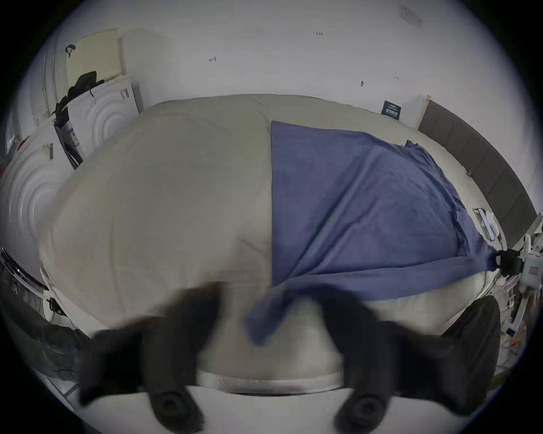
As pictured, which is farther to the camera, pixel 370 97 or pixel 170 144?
pixel 370 97

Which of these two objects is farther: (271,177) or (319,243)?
(271,177)

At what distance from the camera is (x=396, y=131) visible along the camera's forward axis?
56.6 cm

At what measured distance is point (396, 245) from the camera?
0.18m

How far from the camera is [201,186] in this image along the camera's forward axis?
237mm

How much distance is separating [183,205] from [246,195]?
0.314 feet

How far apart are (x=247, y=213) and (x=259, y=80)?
40.10 inches

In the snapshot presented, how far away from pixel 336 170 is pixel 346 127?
30.7cm

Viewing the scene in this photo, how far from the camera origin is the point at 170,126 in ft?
1.36

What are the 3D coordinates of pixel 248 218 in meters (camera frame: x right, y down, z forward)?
(-0.030, 0.001, 0.204)

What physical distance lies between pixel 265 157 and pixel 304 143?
0.10 meters

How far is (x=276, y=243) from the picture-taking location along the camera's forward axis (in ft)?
0.62

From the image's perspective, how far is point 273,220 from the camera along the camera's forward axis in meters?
0.21

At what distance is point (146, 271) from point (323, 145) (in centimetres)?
38.8

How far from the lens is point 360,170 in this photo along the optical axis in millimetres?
274

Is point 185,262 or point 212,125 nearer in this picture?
point 185,262

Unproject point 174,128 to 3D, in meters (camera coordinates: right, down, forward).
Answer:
(-0.311, -0.288, 0.403)

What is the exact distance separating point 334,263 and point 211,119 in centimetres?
52.5

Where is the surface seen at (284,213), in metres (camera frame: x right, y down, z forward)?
(0.017, -0.006, 0.213)

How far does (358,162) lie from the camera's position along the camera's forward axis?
0.29m

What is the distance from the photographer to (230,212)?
0.21 metres

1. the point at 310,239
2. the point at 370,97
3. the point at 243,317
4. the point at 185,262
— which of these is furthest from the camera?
the point at 370,97

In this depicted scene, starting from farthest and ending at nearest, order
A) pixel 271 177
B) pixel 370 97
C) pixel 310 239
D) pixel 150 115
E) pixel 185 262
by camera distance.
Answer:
1. pixel 370 97
2. pixel 150 115
3. pixel 271 177
4. pixel 310 239
5. pixel 185 262
